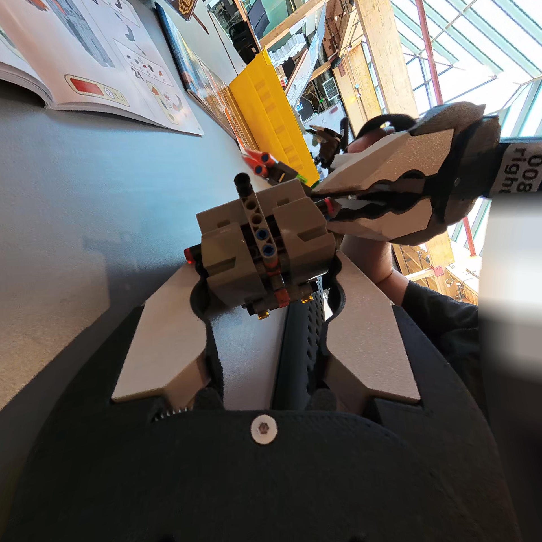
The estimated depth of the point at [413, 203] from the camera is 0.15 m.
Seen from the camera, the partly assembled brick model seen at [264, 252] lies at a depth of 0.11 m.
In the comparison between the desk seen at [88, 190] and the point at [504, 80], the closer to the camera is the desk seen at [88, 190].
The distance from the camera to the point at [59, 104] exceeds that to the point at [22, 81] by 0.02 m.
